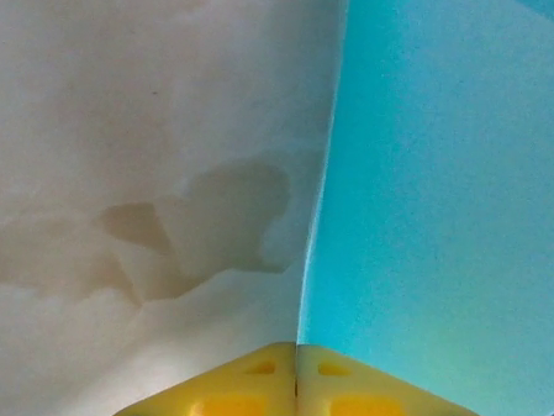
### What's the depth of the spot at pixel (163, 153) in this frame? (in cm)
8.3

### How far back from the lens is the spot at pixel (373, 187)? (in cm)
11.1

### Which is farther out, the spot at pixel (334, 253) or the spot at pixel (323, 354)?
spot at pixel (334, 253)

